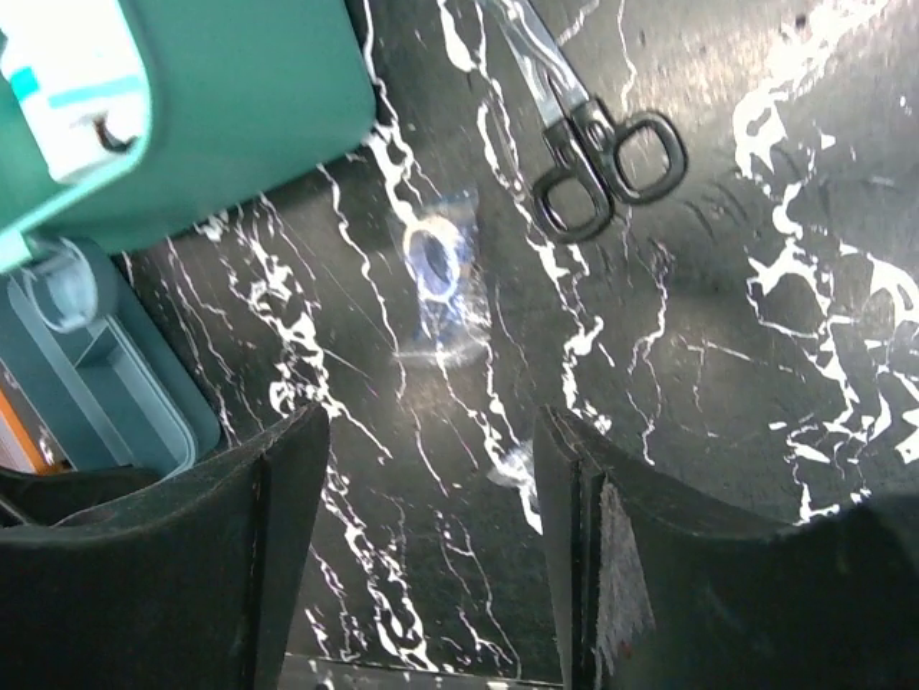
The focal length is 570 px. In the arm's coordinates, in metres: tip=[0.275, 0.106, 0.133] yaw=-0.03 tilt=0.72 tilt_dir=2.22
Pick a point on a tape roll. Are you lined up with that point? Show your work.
Tape roll: at (435, 245)
Going straight down, the gripper lands at: (569, 306)
Offset right in the image ~ -0.063 m
Offset up in the image ~ 0.023 m
Image right, in the arm's axes = (cos(yaw), sin(yaw)) = (cos(-0.03), sin(-0.03)) = (1.000, -0.030)
Image up, in the arm's axes = (-sin(yaw), cos(yaw)) = (0.030, 1.000)
Move = offset right * image right + offset up * image up = -0.063 * (1.000, -0.030) + 0.023 * (0.030, 1.000) = (-0.062, 0.025) m
New position = tip + move = (0.275, 0.106) + (-0.062, 0.025) = (0.213, 0.131) m
Distance to move = sqrt((-0.062)**2 + 0.025**2) = 0.067 m
Lined up (within 0.02 m)? 0.067 >= 0.02, so no
